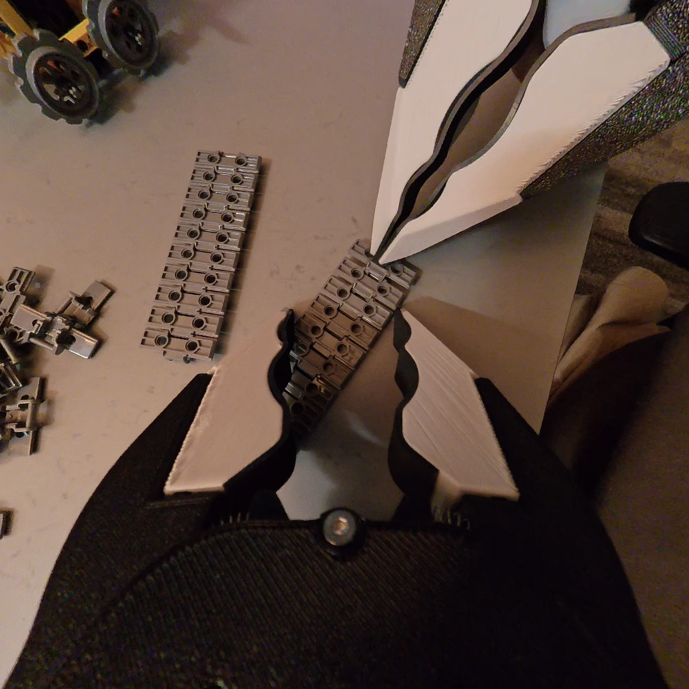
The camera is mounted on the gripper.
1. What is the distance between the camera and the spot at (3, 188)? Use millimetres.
About 173mm
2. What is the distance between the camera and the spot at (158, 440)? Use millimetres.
About 72mm
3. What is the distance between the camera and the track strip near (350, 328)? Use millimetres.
About 148mm
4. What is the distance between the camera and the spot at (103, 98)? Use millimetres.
About 185mm
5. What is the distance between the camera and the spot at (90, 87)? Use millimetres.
About 169mm
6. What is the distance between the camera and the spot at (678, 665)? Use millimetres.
About 101mm
